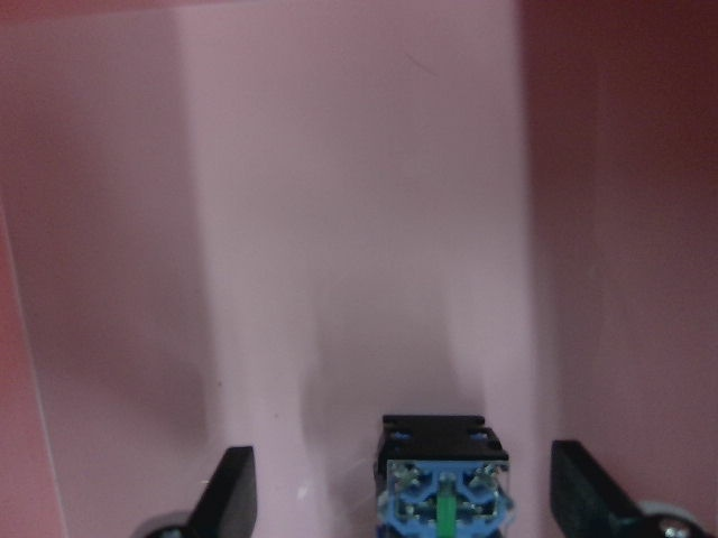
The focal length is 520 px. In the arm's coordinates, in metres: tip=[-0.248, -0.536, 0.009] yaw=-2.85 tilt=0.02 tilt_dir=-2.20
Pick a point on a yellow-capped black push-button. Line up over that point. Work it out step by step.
Yellow-capped black push-button: at (444, 483)
Going straight down, the gripper lands at: (400, 458)
Gap right in the image ≈ 0.010 m
Gap up in the image ≈ 0.003 m
Image right, in the arm's axes = (cos(yaw), sin(yaw)) = (cos(-2.85), sin(-2.85)) = (-0.958, -0.287)
Image up, in the arm's axes = (-sin(yaw), cos(yaw)) = (0.287, -0.958)
Move = gap right · image right + gap up · image up = 0.010 · (-0.958, -0.287) + 0.003 · (0.287, -0.958) = (-0.009, -0.006) m
New position = tip + move = (-0.248, -0.536) + (-0.009, -0.006) = (-0.257, -0.542) m
Distance to move = √((-0.009)² + (-0.006)²) = 0.011 m
Already lined up (within 0.02 m)? 0.011 < 0.02, so yes
